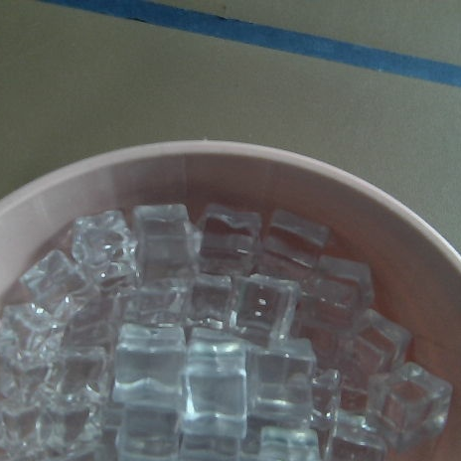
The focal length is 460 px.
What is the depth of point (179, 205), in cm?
17.5
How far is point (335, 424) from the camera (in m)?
0.178
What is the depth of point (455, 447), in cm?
16.8
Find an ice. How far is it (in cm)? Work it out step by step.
Location: (409, 399)
Endpoints: (368, 422), (451, 386)
Size in the image = √((451 - 368)² + (422 - 386)²) = 90 px
Actual size ≈ 3.4 cm
Depth = focal length × actual size / size in the image = 460 × 3.4 / 90 = 17.4 cm
